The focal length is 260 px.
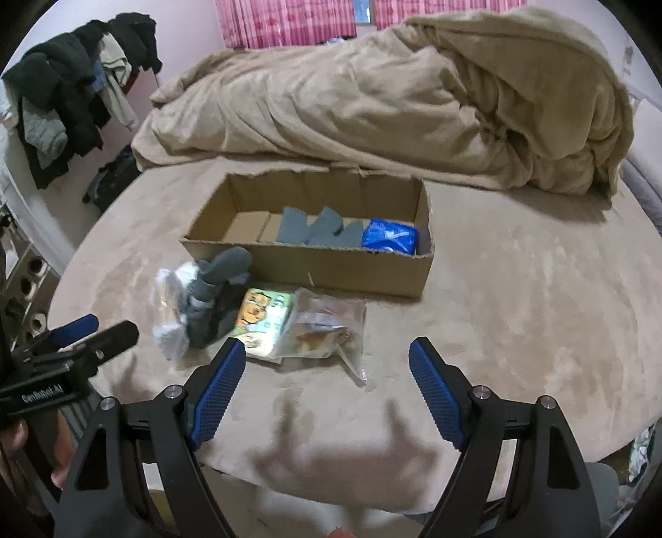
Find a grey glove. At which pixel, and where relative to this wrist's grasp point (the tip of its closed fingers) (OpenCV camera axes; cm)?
(318, 230), offset (-1.0, -8.2, 15.2)

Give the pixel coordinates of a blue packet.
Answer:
[389, 240]

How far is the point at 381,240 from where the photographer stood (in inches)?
10.45

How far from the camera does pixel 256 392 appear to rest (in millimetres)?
209

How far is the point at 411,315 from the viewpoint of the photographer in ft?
0.780

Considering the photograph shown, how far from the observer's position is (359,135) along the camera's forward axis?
367 millimetres

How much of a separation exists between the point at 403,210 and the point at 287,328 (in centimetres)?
19.9

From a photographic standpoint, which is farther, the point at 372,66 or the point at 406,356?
the point at 372,66

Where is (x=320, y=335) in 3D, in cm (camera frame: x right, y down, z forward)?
(-0.5, 5.1, 19.9)

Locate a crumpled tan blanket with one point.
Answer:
[393,103]

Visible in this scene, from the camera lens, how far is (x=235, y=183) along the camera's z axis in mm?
316

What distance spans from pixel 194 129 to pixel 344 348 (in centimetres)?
54.9

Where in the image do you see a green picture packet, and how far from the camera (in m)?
(260, 323), 0.217 m

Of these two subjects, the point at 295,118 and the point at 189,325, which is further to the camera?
the point at 295,118

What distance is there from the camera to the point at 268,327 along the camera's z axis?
8.45 inches

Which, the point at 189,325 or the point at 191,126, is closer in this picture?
the point at 189,325

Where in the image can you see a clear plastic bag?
(326,331)

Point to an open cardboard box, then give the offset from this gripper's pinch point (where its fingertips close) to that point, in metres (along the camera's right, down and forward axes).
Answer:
[331,265], offset (0.002, -0.042, 0.095)

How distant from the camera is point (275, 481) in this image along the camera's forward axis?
0.163 m

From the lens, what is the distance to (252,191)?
0.321 m

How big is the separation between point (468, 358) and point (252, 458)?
220 millimetres

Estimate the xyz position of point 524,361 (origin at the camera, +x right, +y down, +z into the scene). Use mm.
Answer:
(201, 91, 190)
